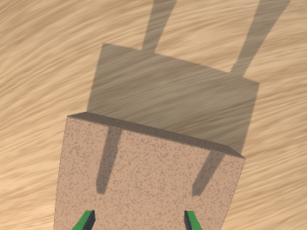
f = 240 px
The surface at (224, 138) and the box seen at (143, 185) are 87 mm apart.
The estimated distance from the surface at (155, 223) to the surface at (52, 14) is 203 mm.
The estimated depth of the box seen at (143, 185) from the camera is 163 mm.
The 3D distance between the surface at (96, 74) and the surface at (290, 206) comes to 230 mm.
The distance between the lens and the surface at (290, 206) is 210 mm.
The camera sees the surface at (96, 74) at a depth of 205 mm.
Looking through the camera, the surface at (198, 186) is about 162 mm away.
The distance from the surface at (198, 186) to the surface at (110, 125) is 74 mm.
